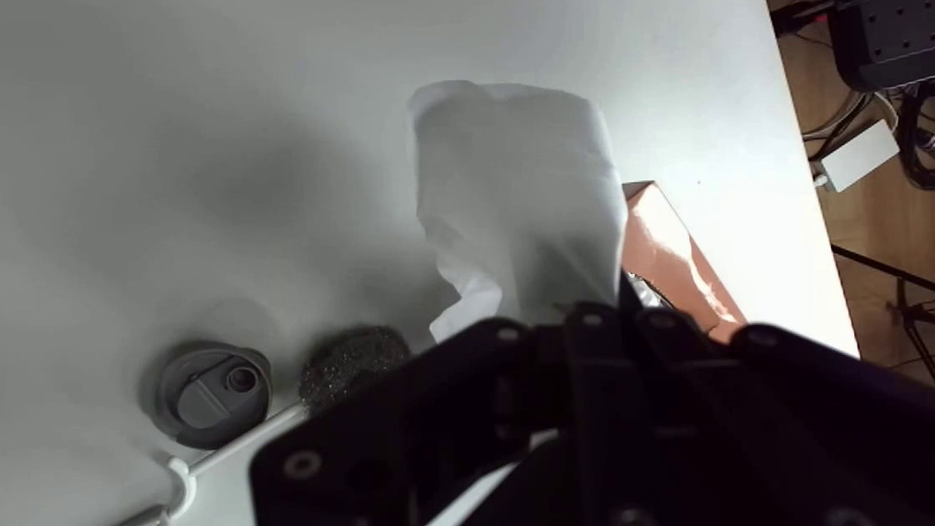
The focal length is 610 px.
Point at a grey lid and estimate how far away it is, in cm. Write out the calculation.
Position in the image: (213, 395)
Edges: (207, 448), (219, 343)
Span in pixels = sqrt((219 - 207)**2 + (448 - 343)**2) = 106 px
True span ~ 8.6 cm
Depth = focal length * true span / span in pixels = 610 * 8.6 / 106 = 49.5 cm
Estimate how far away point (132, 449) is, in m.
0.491
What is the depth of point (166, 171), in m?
0.484
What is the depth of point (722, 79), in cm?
56.2
